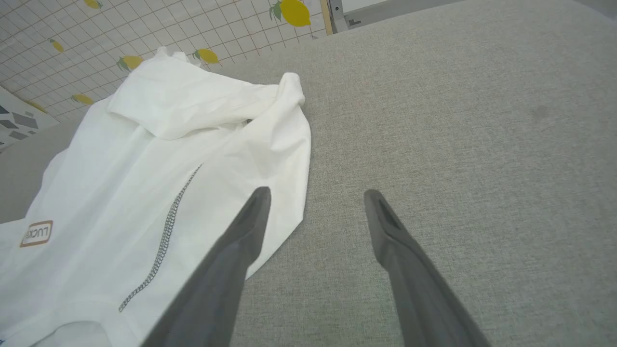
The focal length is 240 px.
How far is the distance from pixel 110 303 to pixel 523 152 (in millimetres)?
331

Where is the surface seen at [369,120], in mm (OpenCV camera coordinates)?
(55, -47, 211)

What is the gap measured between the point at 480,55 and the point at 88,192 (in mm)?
414

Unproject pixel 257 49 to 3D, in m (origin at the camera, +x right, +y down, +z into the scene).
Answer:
(-0.163, -0.400, 0.756)

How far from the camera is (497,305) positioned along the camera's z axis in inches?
5.12

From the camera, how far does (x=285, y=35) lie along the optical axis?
2.389 feet

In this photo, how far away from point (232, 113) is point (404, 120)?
0.530 ft

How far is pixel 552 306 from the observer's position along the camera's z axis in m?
0.124

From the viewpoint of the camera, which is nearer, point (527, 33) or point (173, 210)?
point (173, 210)

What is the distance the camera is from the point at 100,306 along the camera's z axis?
0.176 meters

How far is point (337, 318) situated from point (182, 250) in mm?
131

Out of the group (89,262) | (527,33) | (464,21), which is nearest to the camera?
(89,262)

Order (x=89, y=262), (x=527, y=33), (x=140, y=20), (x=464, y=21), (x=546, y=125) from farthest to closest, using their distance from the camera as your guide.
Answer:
(x=140, y=20)
(x=464, y=21)
(x=527, y=33)
(x=89, y=262)
(x=546, y=125)

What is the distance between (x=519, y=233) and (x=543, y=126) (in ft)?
0.308

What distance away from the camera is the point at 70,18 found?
2.105 ft

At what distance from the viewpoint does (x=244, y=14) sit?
0.671 metres

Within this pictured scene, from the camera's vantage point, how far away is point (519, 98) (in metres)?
0.191

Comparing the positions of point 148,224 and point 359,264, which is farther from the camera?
point 148,224

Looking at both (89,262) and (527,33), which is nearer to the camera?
(89,262)

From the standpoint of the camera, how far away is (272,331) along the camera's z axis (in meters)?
0.150

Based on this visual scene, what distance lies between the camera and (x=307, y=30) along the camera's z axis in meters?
0.715

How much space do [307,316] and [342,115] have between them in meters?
0.165

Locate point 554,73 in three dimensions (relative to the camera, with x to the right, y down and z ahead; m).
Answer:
(0.218, -0.089, 0.198)
